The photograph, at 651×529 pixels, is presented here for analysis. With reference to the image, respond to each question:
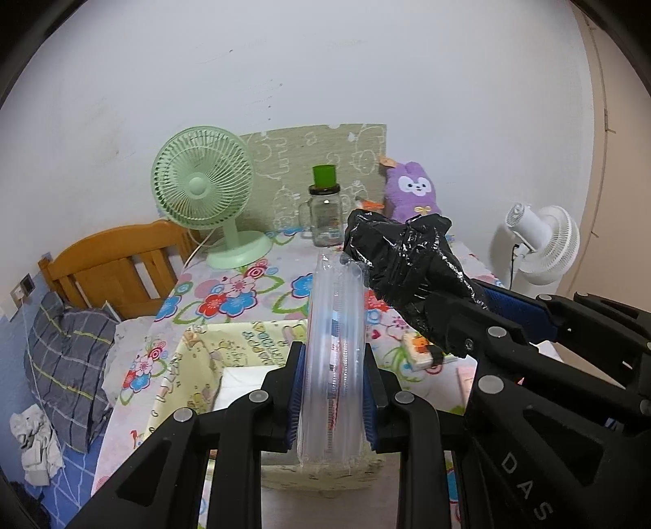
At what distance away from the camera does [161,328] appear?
39.4 centimetres

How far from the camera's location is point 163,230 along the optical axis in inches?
24.17

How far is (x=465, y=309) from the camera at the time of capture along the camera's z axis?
0.301 feet

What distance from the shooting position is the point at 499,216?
2.410ft

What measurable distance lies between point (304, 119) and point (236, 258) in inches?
15.40

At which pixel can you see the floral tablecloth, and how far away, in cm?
(244, 293), 46.7 cm

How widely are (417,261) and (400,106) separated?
639 millimetres

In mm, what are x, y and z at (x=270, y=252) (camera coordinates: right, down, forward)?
(-139, -76, 593)

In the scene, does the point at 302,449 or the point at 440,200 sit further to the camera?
the point at 440,200

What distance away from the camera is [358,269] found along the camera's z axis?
127 millimetres

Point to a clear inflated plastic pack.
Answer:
(336, 322)

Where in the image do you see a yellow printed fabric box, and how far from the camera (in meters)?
(204,358), 0.261 meters

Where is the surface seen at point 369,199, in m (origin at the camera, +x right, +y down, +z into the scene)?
(0.118, -0.242, 0.681)

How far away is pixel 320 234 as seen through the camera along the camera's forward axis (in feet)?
1.891

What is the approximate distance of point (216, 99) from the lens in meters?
0.466

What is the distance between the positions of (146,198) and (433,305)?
2.658 feet

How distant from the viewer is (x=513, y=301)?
0.092 m

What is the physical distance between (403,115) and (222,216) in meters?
0.531

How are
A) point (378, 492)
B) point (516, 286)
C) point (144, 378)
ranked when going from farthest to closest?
point (516, 286) → point (144, 378) → point (378, 492)

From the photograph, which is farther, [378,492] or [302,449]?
[378,492]
